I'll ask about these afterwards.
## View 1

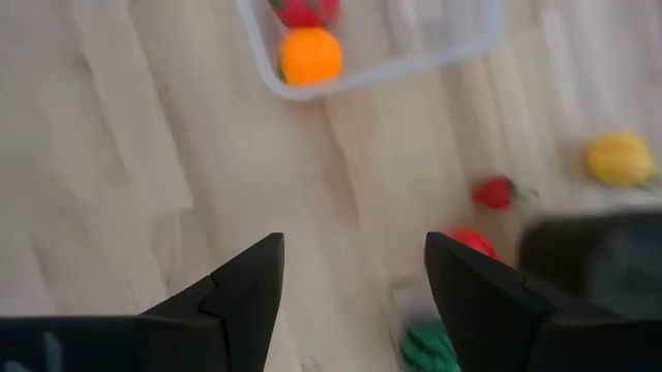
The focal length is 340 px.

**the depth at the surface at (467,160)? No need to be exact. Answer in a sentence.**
In camera coordinates, the surface at (467,160) has a depth of 33 cm.

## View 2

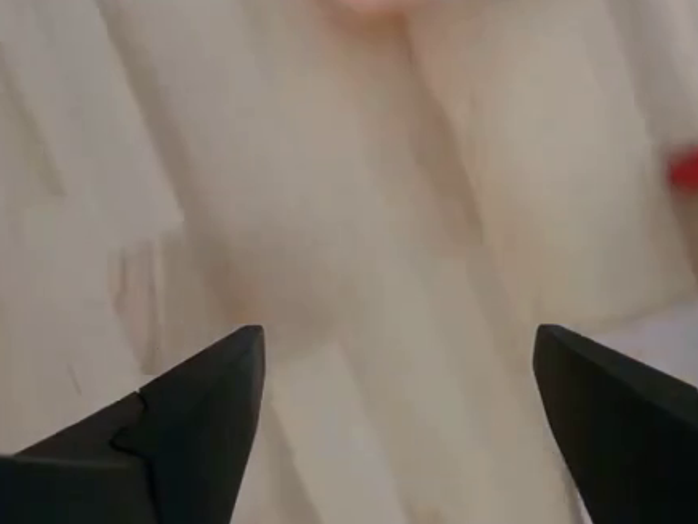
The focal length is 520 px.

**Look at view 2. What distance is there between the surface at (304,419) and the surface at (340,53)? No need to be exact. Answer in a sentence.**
The surface at (304,419) and the surface at (340,53) sit about 19 cm from each other.

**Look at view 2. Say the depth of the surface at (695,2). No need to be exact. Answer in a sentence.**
Seen from the camera, the surface at (695,2) lies at a depth of 29 cm.

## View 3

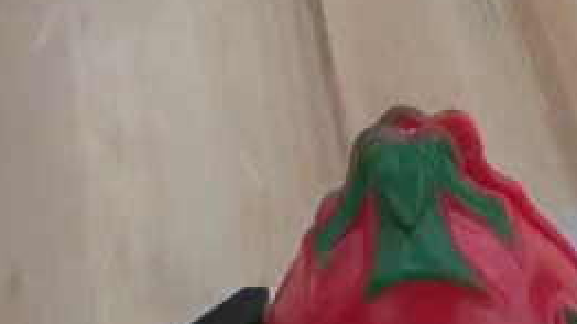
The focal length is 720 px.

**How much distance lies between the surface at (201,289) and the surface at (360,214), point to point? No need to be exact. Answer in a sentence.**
The segment joining the surface at (201,289) and the surface at (360,214) has a length of 16 cm.

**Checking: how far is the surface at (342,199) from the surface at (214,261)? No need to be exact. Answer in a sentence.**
Between the surface at (342,199) and the surface at (214,261), the distance is 16 cm.

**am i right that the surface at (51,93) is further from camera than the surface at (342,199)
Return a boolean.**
true

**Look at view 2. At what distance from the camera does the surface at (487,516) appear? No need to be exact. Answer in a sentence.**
The surface at (487,516) has a depth from the camera of 28 cm.

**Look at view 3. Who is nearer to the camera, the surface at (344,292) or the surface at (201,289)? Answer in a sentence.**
Of the surface at (344,292) and the surface at (201,289), nearest the camera position is the surface at (344,292).

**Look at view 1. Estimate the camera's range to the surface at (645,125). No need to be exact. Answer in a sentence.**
The surface at (645,125) is at a depth of 35 cm.

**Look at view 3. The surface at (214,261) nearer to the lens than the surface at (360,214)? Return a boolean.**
false

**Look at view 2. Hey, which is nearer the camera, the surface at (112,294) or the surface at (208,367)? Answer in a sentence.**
Of the surface at (112,294) and the surface at (208,367), the camera is closer to the surface at (208,367).

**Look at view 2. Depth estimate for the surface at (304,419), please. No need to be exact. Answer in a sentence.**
The surface at (304,419) has a depth from the camera of 26 cm.

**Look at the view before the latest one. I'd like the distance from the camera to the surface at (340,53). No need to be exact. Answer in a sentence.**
Seen from the camera, the surface at (340,53) lies at a depth of 26 cm.

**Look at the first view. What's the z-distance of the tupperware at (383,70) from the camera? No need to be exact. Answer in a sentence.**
The distance between the lens and the tupperware at (383,70) is 31 cm.

